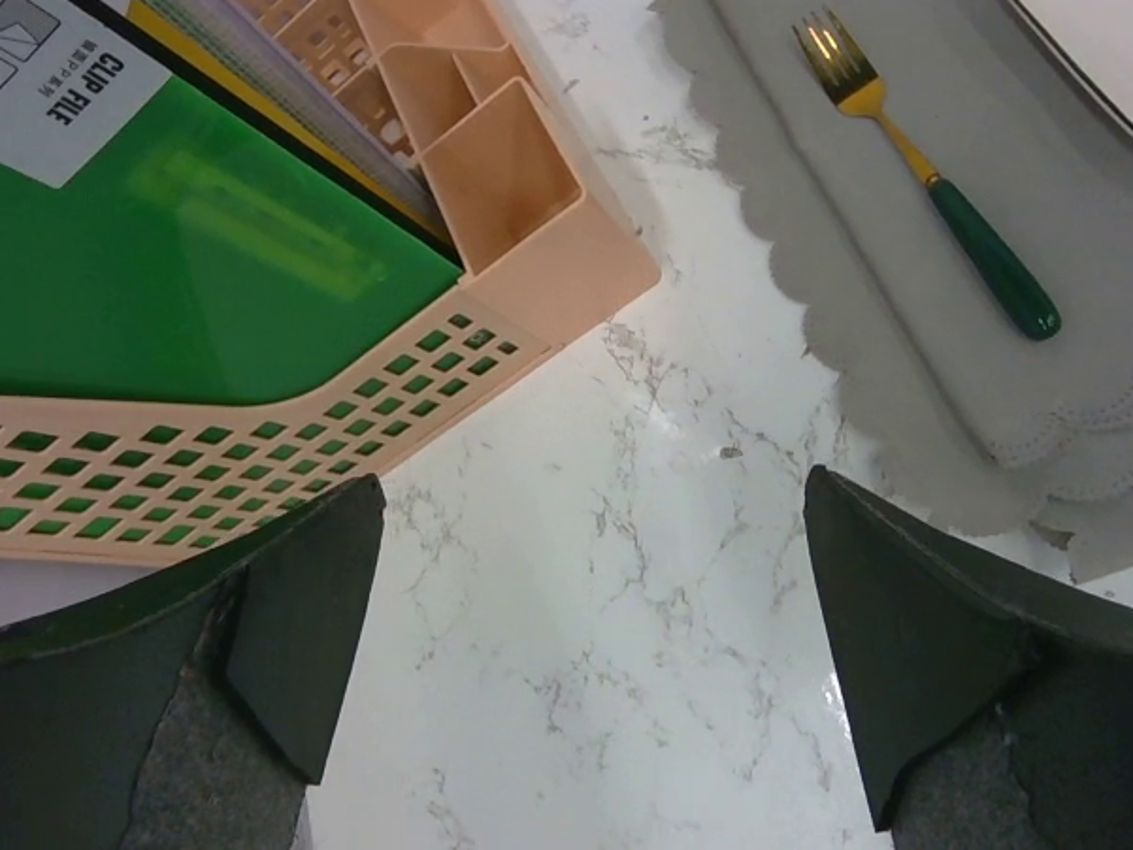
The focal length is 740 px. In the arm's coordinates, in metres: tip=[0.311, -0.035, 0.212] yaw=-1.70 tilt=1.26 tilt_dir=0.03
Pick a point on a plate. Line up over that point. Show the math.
Plate: pixel (1109, 6)
Going straight down, the gripper lands at: (805, 579)
Error right in the picture ≈ 0.149 m
Error up in the picture ≈ 0.214 m
Picture right, in the arm's axes = (cos(yaw), sin(yaw)) = (cos(-1.70), sin(-1.70)) = (-0.129, -0.992)
Picture up, in the arm's axes = (-sin(yaw), cos(yaw)) = (0.992, -0.129)
Move = error right * picture right + error up * picture up = 0.149 * (-0.129, -0.992) + 0.214 * (0.992, -0.129) = (0.193, -0.175) m
Target = tip + move = (0.311, -0.035) + (0.193, -0.175) = (0.504, -0.210) m
Length of the move = sqrt(0.193^2 + (-0.175)^2) = 0.261 m
Lined up before the move (within 0.02 m)? 0.261 >= 0.02, so no
